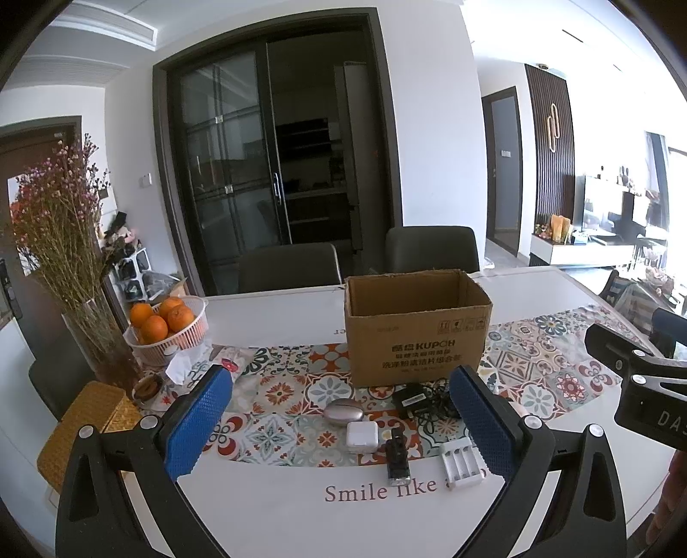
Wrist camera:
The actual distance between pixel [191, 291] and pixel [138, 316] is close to four feet.
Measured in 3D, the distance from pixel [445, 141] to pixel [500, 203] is nine feet.
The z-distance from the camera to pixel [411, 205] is five feet.
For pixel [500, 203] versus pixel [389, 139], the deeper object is pixel [500, 203].
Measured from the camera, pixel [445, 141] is four feet away.
